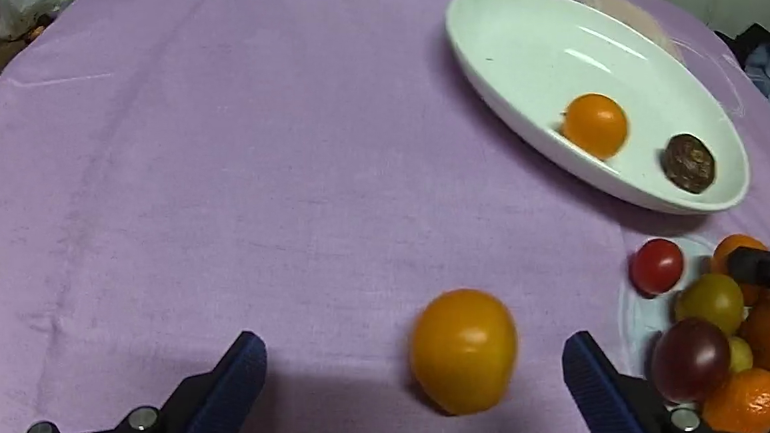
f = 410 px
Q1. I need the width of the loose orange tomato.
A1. It's about 3.5 cm across.

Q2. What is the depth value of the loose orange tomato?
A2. I'd estimate 11.8 cm.

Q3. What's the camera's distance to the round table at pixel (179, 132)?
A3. That's 17.1 cm.

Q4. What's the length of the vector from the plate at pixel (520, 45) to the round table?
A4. About 25.5 cm, straight-line.

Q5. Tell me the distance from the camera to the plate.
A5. 29.9 cm from the camera.

